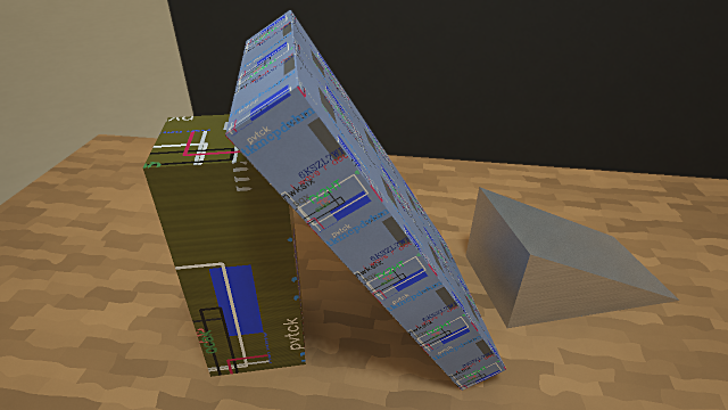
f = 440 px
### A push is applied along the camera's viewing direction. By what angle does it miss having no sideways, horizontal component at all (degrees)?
55°

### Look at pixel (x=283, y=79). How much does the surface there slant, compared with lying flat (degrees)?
32°

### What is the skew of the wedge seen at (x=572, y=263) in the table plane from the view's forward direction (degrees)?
78°

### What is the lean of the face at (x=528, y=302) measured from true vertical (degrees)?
0°

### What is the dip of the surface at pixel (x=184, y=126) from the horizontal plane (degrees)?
0°

